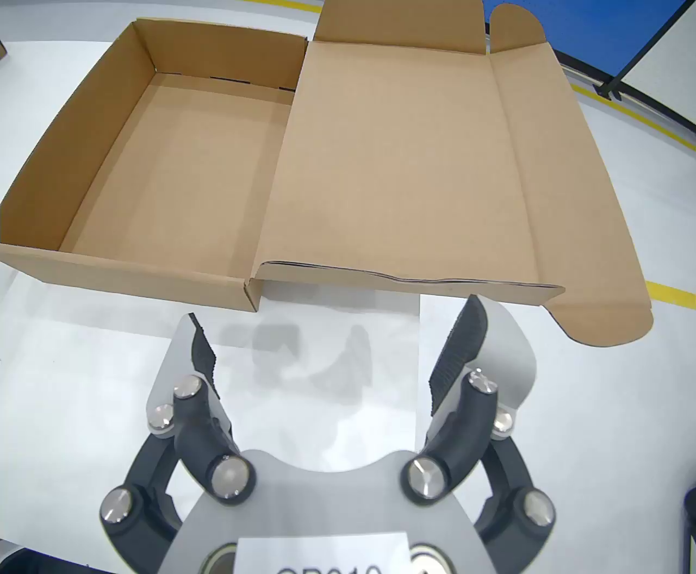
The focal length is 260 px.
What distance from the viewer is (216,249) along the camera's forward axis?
0.253 meters

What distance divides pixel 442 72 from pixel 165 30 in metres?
0.319

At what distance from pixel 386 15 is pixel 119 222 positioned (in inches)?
13.37

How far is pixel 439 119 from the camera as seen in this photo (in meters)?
0.236

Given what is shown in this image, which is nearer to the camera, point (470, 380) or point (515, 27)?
point (470, 380)

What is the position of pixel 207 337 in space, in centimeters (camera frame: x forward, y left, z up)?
(22.8, 11.5, -5.1)

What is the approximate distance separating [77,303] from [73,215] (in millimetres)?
97

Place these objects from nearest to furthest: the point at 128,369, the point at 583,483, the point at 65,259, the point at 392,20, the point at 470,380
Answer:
the point at 470,380 → the point at 65,259 → the point at 128,369 → the point at 392,20 → the point at 583,483

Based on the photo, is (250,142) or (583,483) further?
(583,483)

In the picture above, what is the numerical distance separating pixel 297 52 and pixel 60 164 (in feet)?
0.898

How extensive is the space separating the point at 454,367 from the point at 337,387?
0.521ft

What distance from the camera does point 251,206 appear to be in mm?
277

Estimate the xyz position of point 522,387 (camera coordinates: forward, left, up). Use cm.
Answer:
(7.7, -5.5, -3.3)

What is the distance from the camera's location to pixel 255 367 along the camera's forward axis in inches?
8.78

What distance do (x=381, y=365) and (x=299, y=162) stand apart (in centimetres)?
19.2

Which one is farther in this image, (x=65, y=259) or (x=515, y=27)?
(x=515, y=27)

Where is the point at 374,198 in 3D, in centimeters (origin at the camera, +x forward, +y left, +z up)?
(20.9, -2.7, 6.4)

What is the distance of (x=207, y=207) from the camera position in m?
0.270

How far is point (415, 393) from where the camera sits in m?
0.232

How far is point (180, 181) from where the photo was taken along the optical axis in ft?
0.913

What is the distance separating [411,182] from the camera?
21.4cm

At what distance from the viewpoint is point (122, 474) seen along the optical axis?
0.183 m

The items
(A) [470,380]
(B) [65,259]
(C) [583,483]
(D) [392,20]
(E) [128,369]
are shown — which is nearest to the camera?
(A) [470,380]
